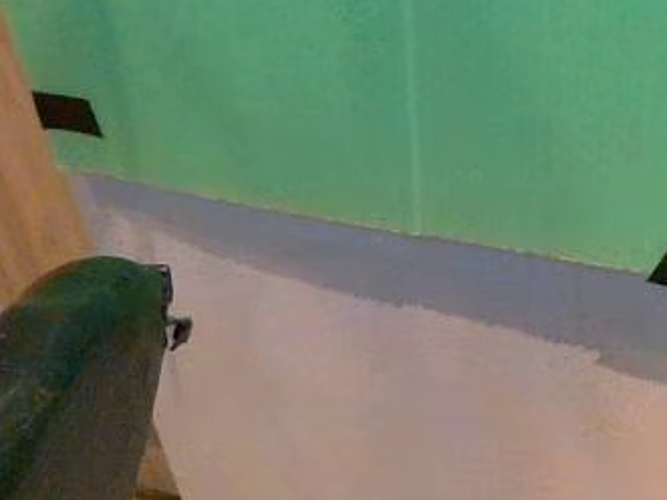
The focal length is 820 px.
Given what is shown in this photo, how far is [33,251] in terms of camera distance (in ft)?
2.329

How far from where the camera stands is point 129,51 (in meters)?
0.302

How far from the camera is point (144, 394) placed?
0.092 m

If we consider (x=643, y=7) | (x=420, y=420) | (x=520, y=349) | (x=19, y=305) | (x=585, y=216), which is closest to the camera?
(x=19, y=305)

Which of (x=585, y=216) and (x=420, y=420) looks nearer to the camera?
(x=585, y=216)

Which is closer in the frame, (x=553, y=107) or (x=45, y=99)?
(x=553, y=107)

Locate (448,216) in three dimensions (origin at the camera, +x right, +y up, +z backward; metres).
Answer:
(0.041, 0.012, -0.287)

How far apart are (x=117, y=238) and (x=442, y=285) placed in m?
0.161

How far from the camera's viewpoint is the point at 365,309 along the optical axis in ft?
1.158

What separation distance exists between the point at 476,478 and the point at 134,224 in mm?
204

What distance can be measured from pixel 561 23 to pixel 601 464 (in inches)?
8.28

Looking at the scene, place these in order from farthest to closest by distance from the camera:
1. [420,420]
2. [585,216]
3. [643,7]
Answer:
[420,420] > [585,216] > [643,7]

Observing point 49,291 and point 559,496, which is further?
point 559,496

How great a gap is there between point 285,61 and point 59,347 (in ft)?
0.698

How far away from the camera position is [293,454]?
1.482ft

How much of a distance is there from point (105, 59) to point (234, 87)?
0.184ft

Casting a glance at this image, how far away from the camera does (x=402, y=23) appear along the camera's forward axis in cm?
24.7

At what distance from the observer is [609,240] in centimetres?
26.6

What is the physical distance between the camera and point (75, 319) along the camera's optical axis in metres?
0.078

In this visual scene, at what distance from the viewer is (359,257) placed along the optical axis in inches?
13.18

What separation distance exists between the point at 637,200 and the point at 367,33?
0.101 m

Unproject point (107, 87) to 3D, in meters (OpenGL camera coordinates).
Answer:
(-0.088, 0.063, -0.319)

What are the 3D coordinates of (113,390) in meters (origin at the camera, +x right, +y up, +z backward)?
(-0.021, -0.014, -0.081)
